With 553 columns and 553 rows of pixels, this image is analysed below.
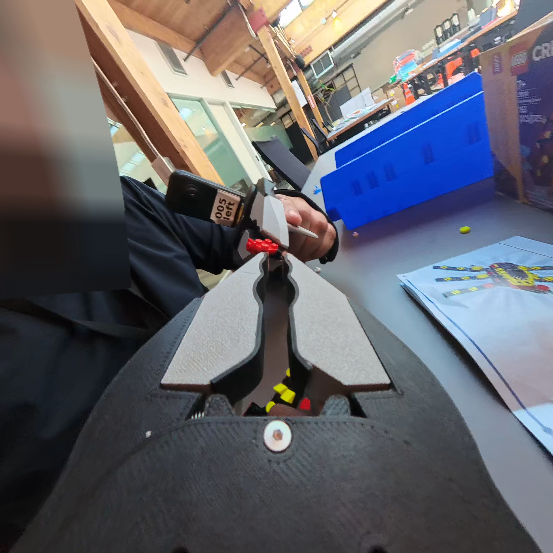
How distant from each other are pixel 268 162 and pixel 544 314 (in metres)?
1.080

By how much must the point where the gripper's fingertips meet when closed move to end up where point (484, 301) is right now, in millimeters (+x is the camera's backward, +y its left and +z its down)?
(-4, -141, 31)

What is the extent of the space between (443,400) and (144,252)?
1.293 ft

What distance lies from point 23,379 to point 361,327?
0.317 metres

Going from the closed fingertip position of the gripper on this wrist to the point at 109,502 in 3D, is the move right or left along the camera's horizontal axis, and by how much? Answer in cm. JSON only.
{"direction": "left", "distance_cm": 2.9}

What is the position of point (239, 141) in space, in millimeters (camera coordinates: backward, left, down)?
(-4634, 745, -2689)

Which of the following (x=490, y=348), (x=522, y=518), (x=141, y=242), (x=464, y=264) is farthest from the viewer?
(x=141, y=242)

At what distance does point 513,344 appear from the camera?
0.427 feet

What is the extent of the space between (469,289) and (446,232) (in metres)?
0.115

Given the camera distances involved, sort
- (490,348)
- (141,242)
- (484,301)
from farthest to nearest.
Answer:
(141,242), (484,301), (490,348)

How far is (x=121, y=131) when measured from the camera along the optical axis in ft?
10.460

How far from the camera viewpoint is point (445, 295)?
0.585 ft

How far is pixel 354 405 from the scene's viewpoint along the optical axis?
0.199 ft

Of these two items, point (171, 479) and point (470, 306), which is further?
point (470, 306)

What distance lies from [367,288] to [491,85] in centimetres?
21.5

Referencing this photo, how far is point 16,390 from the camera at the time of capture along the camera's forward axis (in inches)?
8.54

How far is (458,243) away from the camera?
9.34 inches

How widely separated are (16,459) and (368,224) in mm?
485

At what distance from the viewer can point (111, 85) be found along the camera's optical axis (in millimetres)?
867

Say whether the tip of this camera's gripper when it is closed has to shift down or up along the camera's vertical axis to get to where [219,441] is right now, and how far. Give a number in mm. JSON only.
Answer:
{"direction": "down", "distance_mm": 49}

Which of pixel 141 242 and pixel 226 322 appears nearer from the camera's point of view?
pixel 226 322

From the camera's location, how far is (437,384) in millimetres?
64

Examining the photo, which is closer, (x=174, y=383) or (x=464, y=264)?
(x=174, y=383)

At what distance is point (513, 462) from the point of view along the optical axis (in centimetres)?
10.6

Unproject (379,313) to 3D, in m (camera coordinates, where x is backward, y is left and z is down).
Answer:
(-0.218, -0.097, 0.034)

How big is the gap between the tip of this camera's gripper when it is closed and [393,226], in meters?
0.251

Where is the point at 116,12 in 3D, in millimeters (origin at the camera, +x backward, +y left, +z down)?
(-2793, 1923, -3174)
